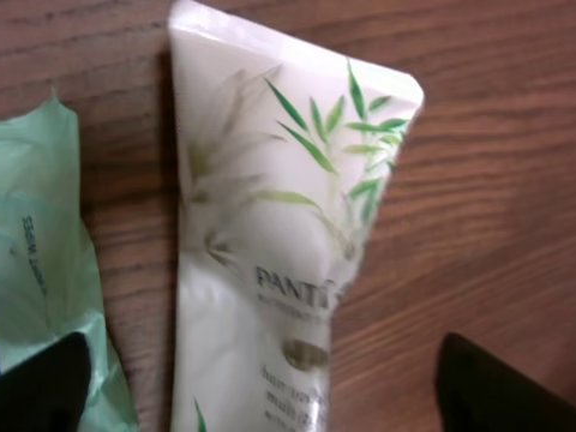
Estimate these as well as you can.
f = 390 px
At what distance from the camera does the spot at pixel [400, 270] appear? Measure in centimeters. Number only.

17.1

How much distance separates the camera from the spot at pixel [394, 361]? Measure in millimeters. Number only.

180

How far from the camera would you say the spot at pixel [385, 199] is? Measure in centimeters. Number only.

16.2

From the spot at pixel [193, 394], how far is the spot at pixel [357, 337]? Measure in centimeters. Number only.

7.2

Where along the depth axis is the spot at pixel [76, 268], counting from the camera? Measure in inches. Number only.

4.6

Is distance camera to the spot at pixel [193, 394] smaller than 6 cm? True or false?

False.

